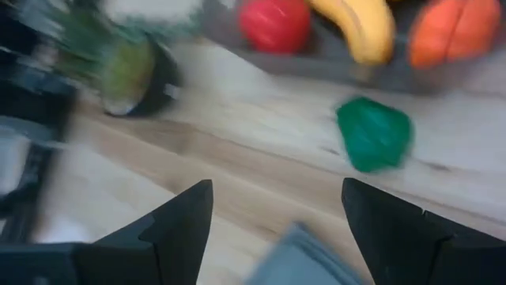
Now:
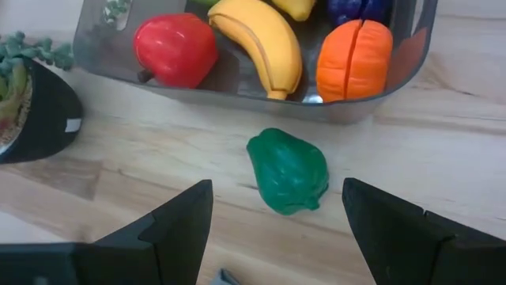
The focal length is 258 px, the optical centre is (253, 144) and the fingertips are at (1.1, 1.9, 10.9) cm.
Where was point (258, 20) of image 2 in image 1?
out of view
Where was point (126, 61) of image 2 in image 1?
[230, 33]
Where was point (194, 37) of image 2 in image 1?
[292, 13]
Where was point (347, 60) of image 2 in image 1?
[451, 27]
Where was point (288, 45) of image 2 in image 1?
[384, 15]
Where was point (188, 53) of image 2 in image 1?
[285, 27]
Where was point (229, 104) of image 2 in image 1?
[318, 73]
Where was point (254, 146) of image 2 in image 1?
[344, 109]
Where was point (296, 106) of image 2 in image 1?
[389, 72]
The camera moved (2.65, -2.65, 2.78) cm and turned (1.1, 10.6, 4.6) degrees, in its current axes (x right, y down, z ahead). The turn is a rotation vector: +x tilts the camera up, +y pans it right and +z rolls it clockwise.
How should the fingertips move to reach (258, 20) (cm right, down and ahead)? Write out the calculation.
In image 1: out of view, so can't triangulate
Depth ≈ 17.0 cm
Right of the camera = (x - centre x) · depth / focal length = (258 - 253) · 17.0 / 258 = 0.3 cm
Down from the camera = (y - centre y) · depth / focal length = (20 - 144) · 17.0 / 258 = -8.2 cm
From the fingertips = (right, down, depth) - fingertips = (0.3, -8.2, 17.0) - (1.1, 1.9, 10.9) = (-0.8, -10.1, 6.1) cm
Between the fingers? no
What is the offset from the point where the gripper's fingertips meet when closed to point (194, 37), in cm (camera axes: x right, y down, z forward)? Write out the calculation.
In image 1: (292, 13)
Lens distortion: small
Without the rotation = (292, 13) rotated by (-1.1, -10.6, -4.6) degrees = (234, 19)
Parallax in x = 234 - 194 = 40 px
Pixels from centre = 234 - 253 = -19 px
Depth = (focal length · move right - pixels from centre · move ahead) / parallax = (258 · 2.65 - (-19) · 2.78) / 40 = (683.7 - (-52.82)) / 40 = 736.52 / 40 = 18.4 cm
Right of the camera = (x - centre x) · depth / focal length = (194 - 253) · 18.4 / 258 = -4.2 cm
Down from the camera = (y - centre y) · depth / focal length = (37 - 144) · 18.4 / 258 = -7.6 cm
From the fingertips = (right, down, depth) - fingertips = (-4.2, -7.6, 18.4) - (1.1, 1.9, 10.9) = (-5.3, -9.5, 7.5) cm
Between the fingers? no
